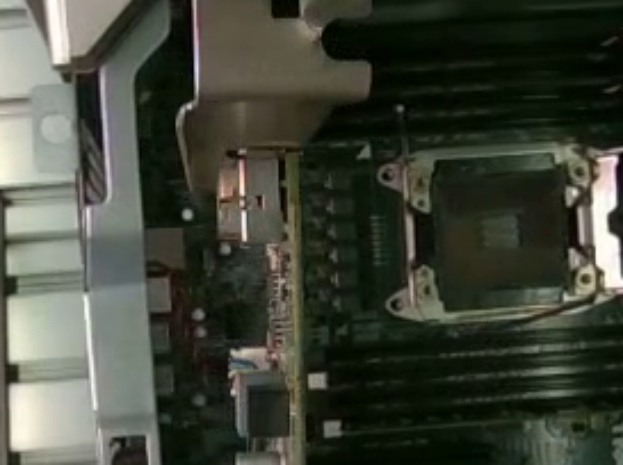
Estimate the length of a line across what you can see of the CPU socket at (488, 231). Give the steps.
Real span ≈ 8.0 cm
Opposite edges: (404, 237), (591, 224)
Apparent span = √((591 - 404)² + (237 - 224)²) = 187 px
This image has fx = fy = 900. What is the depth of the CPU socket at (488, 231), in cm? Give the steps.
Depth = focal length × real span / apparent span = 900 × 8.0 / 187 = 38.5 cm
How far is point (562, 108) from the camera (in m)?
0.39
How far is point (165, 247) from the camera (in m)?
0.36
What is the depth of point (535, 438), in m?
0.39
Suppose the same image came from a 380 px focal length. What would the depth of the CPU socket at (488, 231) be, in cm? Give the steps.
Depth = focal length × real span / apparent span = 380 × 8.0 / 187 = 16.3 cm
